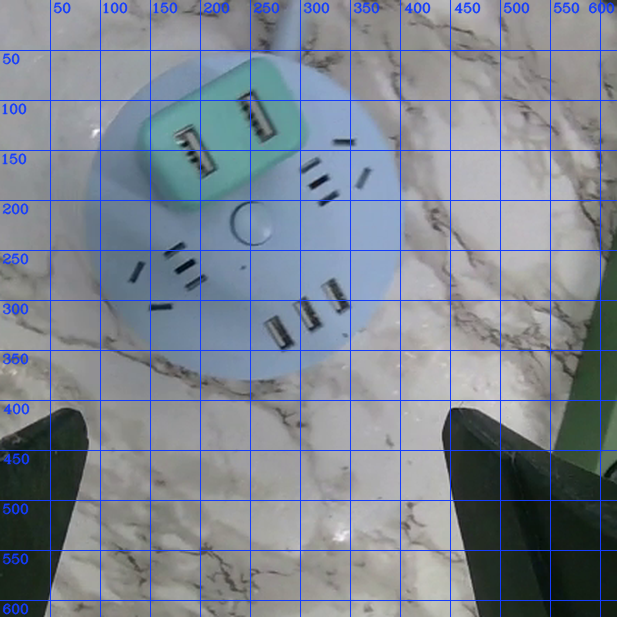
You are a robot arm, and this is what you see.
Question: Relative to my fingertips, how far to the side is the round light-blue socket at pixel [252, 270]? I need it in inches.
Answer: Left 0.3in.

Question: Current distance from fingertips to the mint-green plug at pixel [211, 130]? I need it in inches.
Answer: 2.9in.

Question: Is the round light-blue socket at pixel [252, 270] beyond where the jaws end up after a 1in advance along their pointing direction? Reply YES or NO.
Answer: YES.

